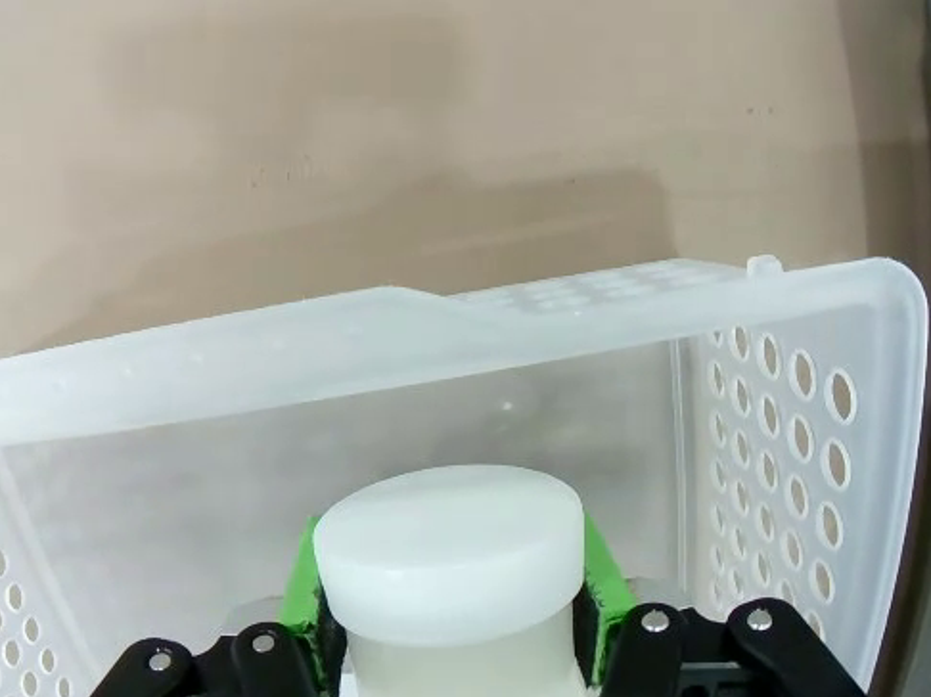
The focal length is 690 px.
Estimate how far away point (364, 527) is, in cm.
12.7
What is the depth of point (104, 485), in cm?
17.0
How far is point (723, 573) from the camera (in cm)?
15.2
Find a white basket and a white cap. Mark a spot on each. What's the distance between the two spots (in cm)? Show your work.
White basket: pixel (58, 506), depth ≈ 17.2 cm
White cap: pixel (449, 554), depth ≈ 11.6 cm
Offset across the image ≈ 10.6 cm
Depth offset = 17.2 - 11.6 = 5.6 cm
Distance = √(offset across the image² + depth offset²) = √(10.6² + 5.6²) = 12.0 cm
